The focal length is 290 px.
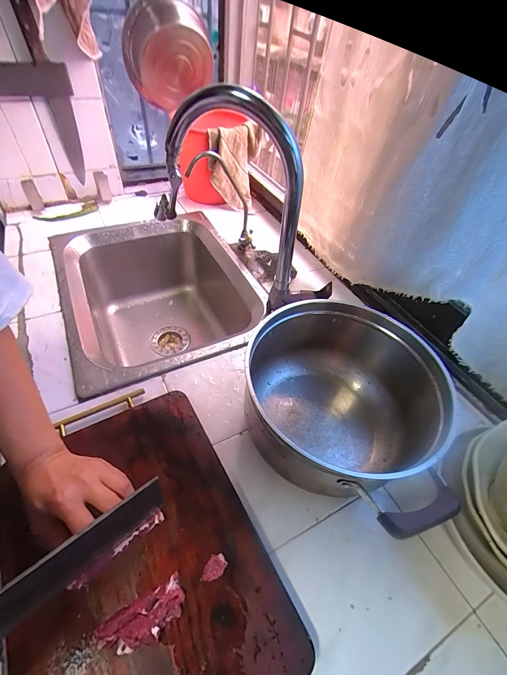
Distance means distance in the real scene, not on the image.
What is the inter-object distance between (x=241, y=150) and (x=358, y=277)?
0.464 m

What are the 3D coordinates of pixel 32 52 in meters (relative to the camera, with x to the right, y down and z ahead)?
(-0.456, -0.582, 0.613)

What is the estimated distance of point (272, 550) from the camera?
344mm

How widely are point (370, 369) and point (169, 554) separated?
1.261ft

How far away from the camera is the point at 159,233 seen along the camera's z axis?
79.3 cm

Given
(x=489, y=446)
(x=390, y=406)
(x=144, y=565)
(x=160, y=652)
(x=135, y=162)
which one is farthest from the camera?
(x=135, y=162)

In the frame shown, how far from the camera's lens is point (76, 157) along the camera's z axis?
0.759m

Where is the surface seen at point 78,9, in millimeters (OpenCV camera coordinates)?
(-341, -633, 586)

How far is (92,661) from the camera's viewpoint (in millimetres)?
253

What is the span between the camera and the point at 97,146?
759 millimetres

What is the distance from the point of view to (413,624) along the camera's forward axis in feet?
1.034

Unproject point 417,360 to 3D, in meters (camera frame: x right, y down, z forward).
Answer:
(0.225, 0.033, 0.414)

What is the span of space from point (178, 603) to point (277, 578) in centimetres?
10.6

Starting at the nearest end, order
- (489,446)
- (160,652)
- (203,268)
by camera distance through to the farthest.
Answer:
(160,652)
(489,446)
(203,268)

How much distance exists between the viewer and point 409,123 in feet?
1.521

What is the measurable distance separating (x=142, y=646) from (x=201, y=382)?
31.7cm

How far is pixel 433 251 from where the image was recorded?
499mm

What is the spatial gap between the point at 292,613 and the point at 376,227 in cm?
57.0

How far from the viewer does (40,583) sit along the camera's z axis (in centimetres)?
24.2

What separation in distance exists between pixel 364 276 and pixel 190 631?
1.977 ft

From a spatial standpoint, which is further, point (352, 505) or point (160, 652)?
point (352, 505)

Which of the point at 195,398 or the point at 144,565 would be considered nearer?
the point at 144,565

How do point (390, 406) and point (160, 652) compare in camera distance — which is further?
point (390, 406)
